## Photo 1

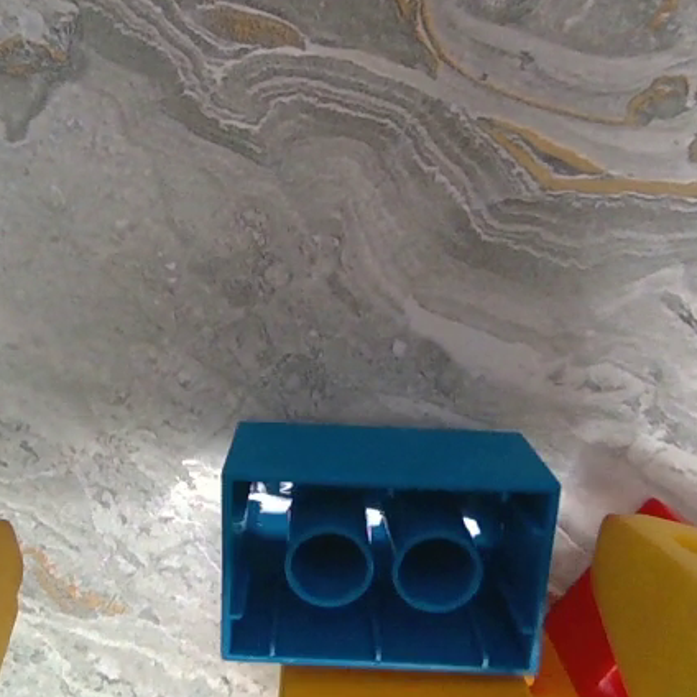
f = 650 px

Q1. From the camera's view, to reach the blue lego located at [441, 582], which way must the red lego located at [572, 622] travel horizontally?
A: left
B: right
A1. A

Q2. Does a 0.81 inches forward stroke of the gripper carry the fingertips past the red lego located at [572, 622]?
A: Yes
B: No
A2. A

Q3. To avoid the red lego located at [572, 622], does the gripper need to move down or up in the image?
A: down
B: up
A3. B

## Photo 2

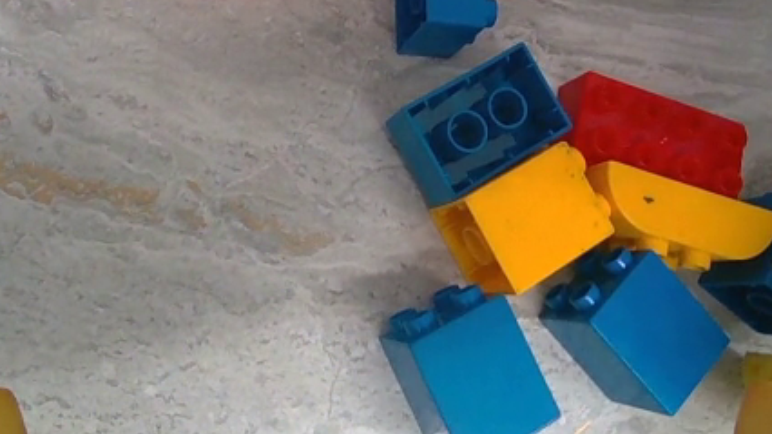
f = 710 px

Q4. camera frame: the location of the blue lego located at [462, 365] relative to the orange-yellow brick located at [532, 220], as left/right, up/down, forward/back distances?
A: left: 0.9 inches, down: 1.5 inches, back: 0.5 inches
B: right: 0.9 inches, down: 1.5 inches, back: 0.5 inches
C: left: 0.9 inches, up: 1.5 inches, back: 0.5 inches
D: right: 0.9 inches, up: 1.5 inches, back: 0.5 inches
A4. A

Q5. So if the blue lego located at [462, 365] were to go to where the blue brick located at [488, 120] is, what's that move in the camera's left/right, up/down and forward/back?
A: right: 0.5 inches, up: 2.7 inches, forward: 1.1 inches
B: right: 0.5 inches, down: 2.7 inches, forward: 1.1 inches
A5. A

